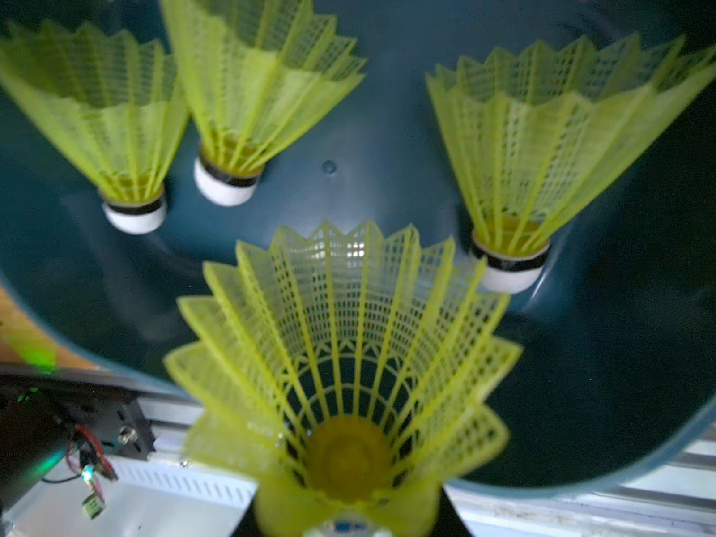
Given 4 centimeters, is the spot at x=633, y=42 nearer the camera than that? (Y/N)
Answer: N.
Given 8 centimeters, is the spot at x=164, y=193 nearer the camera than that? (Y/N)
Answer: N.
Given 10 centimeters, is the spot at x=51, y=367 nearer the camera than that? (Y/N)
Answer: N.
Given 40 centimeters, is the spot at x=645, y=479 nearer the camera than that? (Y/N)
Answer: Y.
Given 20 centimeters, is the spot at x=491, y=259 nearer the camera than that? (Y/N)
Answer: Y.
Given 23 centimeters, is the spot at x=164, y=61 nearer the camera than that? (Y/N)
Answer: Y.
